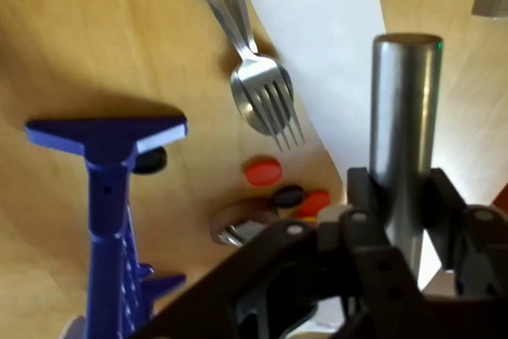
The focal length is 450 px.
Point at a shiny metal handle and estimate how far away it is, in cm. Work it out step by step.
Position in the image: (408, 53)
Edges: (370, 150), (430, 155)
Apparent size = √((430 - 370)² + (155 - 150)²) = 60 px
True size ≈ 2.0 cm
Distance = focal length · true size / apparent size = 450 · 2.0 / 60 = 15.0 cm
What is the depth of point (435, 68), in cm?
14.0
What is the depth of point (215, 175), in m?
0.387
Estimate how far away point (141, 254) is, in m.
0.459
